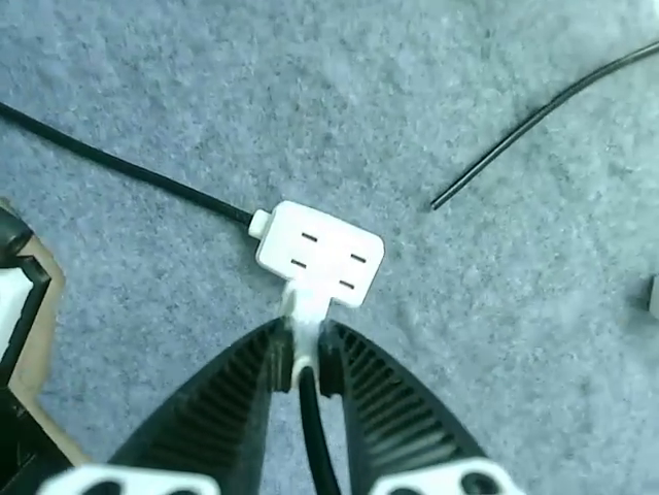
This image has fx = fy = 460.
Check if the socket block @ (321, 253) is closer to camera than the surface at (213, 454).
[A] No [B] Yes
A
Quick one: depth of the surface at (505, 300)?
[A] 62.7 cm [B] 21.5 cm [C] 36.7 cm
B
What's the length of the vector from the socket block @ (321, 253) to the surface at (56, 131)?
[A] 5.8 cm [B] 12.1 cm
B
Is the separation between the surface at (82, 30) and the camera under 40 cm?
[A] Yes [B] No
A
